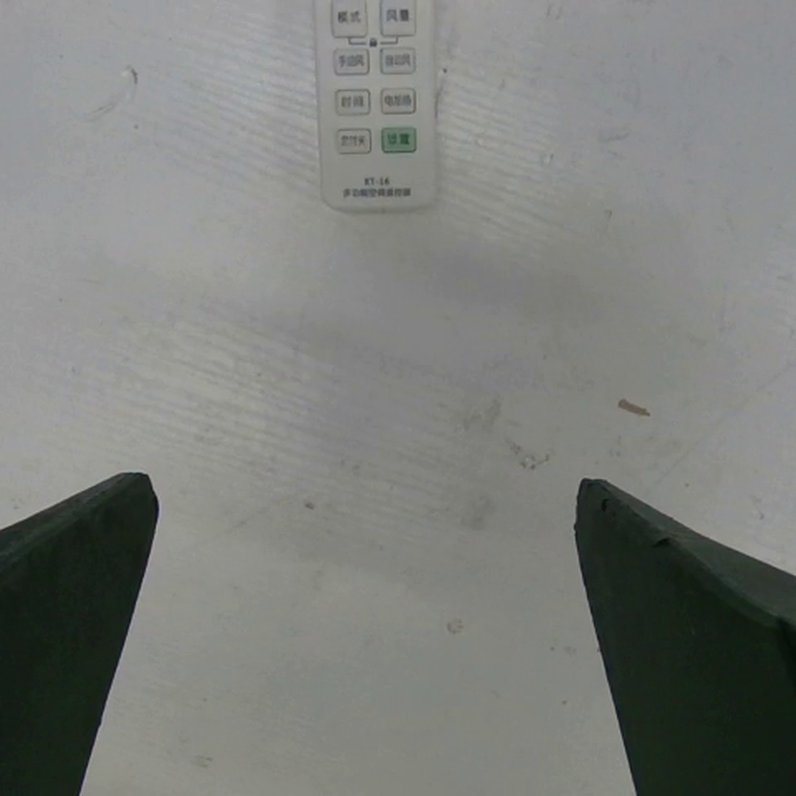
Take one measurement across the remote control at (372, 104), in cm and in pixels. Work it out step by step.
Real size ~ 3.5 cm
Edge pixels: (318, 105), (434, 104)
Apparent size = sqrt((434 - 318)**2 + (105 - 104)**2) = 116 px
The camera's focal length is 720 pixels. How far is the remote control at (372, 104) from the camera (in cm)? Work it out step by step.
Depth = focal length * real size / apparent size = 720 * 3.5 / 116 = 21.7 cm
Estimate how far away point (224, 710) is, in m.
0.302
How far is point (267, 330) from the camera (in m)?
0.253
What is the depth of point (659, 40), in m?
0.222
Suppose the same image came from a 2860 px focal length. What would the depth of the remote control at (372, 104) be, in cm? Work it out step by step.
Depth = focal length * real size / apparent size = 2860 * 3.5 / 116 = 86.3 cm
